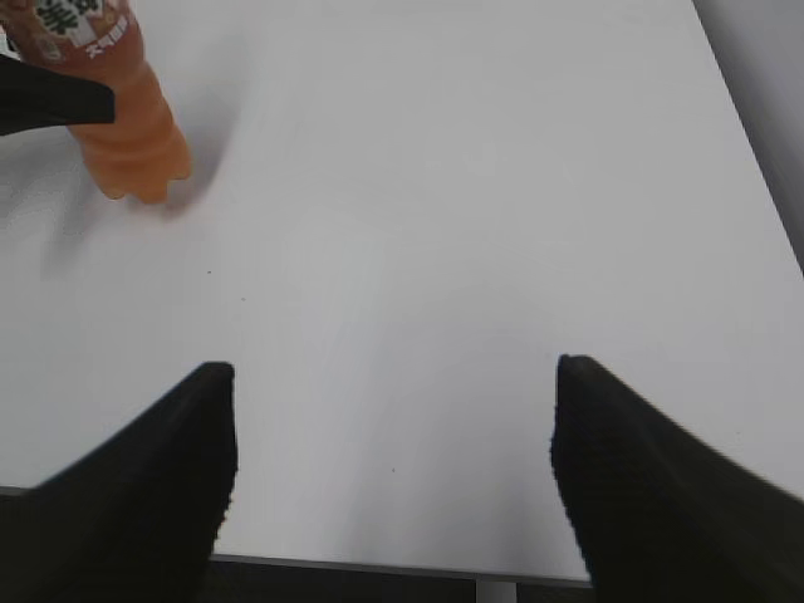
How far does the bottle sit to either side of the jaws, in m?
0.143m to the left
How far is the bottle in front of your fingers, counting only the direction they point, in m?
0.212m
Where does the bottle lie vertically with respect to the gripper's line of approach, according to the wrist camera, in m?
0.056m up
